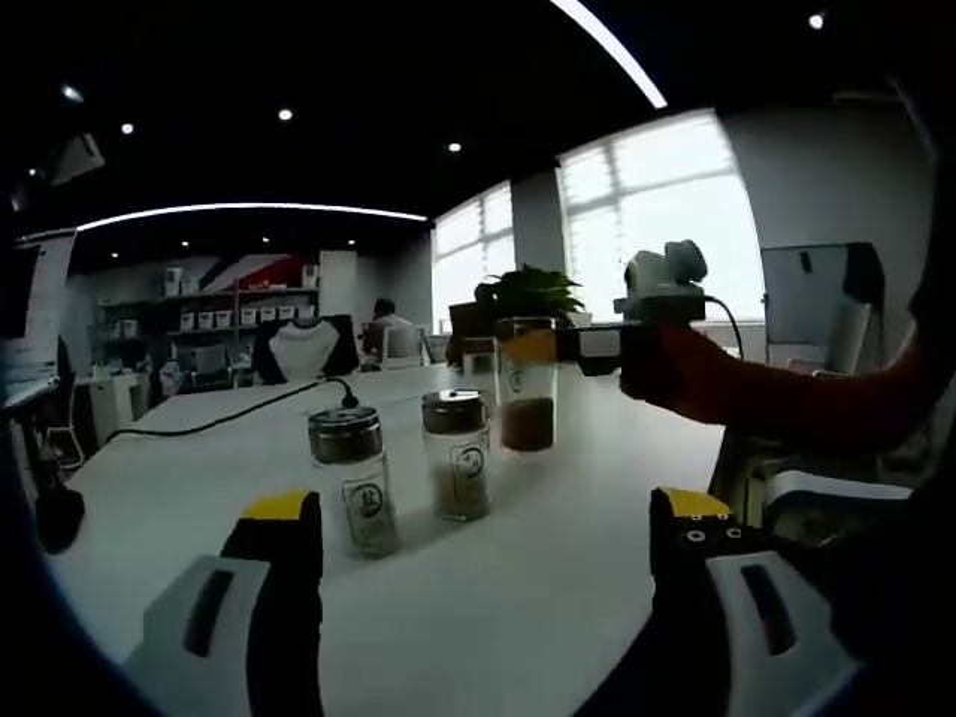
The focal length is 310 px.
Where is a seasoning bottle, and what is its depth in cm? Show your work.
Position in the image: (453, 414)
Edge pixels: (428, 455), (488, 454)
Size in pixels = √((488 − 428)² + (455 − 454)²) = 60 px
Real size ≈ 4.0 cm
Distance = focal length × real size ÷ size in pixels = 310 × 4.0 ÷ 60 = 20.7 cm
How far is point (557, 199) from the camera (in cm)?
273.0
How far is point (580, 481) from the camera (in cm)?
25.0
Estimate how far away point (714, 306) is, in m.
1.810
